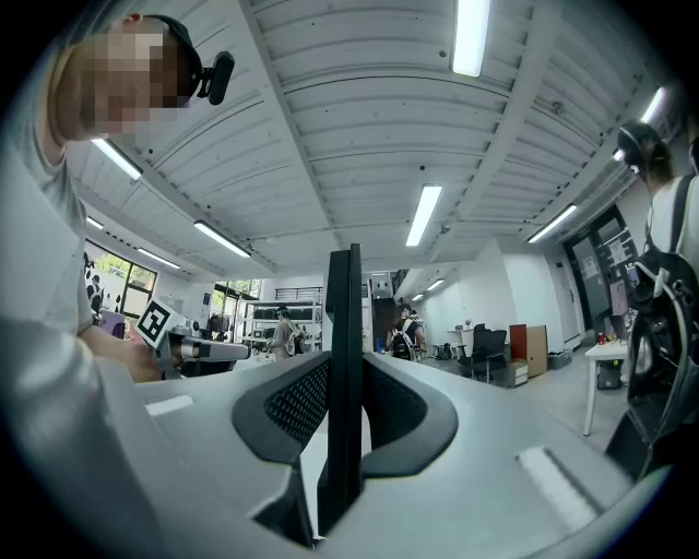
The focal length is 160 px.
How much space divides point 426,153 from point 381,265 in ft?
8.72

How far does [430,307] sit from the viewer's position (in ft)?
18.50

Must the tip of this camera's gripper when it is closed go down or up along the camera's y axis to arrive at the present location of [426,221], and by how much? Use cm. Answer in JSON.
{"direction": "up", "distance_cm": 71.8}

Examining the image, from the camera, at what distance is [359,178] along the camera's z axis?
1.80m

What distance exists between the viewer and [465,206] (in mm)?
1984

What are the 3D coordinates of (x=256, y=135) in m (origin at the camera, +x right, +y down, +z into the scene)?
(-0.903, -1.344, 1.185)

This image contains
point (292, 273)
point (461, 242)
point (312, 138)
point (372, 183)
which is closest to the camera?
point (312, 138)

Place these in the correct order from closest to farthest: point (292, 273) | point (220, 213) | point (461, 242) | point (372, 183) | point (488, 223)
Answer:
point (372, 183), point (220, 213), point (488, 223), point (461, 242), point (292, 273)

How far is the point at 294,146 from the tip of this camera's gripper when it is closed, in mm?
1673

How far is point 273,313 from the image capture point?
3417 mm

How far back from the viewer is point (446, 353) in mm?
3782

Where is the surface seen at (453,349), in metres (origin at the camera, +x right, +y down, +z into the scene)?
(2.781, 2.009, 3.772)

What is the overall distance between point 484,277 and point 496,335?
1.44 metres

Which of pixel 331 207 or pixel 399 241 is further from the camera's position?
pixel 399 241

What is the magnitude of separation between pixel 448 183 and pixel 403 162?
71.9 centimetres

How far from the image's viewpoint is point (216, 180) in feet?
5.19

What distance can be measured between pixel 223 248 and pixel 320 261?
2.30 meters

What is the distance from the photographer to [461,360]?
2804mm

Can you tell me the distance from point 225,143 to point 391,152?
172.5cm

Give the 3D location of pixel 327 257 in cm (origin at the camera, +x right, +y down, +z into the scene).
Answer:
(-52.8, -41.7, 383.0)

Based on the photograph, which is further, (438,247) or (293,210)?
(438,247)

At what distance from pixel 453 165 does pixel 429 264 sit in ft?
8.18

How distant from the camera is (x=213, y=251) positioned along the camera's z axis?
328.0 centimetres

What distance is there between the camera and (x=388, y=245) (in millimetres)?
3331

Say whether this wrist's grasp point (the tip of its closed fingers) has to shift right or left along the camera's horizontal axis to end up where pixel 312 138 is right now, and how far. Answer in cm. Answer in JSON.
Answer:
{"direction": "left", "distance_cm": 34.5}

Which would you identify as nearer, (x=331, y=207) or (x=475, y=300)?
(x=331, y=207)

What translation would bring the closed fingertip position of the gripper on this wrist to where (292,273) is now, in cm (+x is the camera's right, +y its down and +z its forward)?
(-148.5, -8.9, 405.0)
